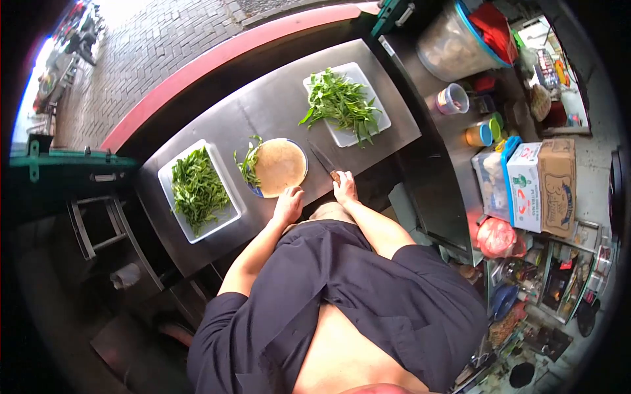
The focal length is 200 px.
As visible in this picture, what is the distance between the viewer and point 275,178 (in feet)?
2.597

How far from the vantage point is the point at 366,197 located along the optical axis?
178.1 centimetres

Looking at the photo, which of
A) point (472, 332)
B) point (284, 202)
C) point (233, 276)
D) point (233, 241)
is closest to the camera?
point (472, 332)

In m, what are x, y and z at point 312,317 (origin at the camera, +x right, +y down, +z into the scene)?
(-0.006, 0.148, 0.215)

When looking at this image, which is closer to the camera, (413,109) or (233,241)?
(233,241)

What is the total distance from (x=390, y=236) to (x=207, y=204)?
702 mm

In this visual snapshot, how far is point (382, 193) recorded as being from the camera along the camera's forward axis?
1670mm

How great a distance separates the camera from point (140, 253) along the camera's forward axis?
64.9cm

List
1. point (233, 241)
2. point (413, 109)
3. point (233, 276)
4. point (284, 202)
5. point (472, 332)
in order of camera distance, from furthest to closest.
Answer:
point (413, 109)
point (233, 241)
point (284, 202)
point (233, 276)
point (472, 332)

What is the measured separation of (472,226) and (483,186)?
0.251 m

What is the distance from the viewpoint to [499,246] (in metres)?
0.790

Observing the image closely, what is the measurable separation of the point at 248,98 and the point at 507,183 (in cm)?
126.8

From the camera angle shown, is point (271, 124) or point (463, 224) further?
point (463, 224)

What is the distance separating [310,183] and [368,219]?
13.50 inches

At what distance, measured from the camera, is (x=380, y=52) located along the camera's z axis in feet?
2.580

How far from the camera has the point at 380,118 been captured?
2.704 ft

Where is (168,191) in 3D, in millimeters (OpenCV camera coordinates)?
(-633, -21, 687)

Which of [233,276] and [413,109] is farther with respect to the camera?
[413,109]

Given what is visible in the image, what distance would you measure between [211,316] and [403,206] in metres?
1.799

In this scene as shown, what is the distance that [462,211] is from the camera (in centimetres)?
98.4

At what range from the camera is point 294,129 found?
79.8cm

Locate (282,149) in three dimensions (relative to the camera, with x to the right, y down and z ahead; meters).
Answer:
(-0.139, -0.187, 0.789)

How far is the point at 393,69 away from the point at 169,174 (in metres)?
1.157
